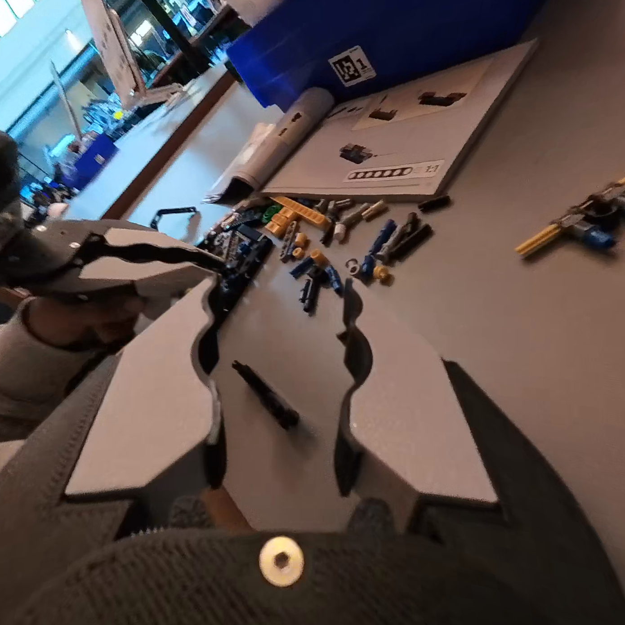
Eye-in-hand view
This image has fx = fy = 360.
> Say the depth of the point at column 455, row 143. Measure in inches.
Roughly 8.7 inches.
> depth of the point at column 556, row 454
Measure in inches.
Depth: 4.6 inches.
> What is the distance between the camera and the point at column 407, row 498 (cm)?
Its depth is about 6.6 centimetres.
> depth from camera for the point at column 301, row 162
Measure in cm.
Close to 33.6 centimetres.
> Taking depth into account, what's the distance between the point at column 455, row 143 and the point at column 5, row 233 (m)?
About 0.315 metres, straight-line.
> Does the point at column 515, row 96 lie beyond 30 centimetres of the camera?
no
